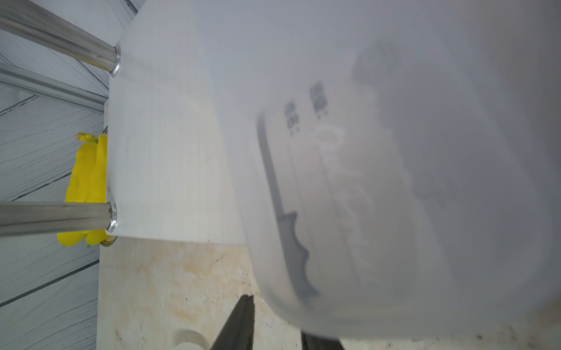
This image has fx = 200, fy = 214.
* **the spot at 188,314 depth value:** 22.4 cm.
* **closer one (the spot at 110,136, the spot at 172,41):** The spot at 172,41.
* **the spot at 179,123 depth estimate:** 13.0 cm.
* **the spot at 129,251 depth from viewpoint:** 32.9 cm.
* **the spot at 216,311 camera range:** 19.6 cm.
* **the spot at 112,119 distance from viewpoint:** 20.9 cm.
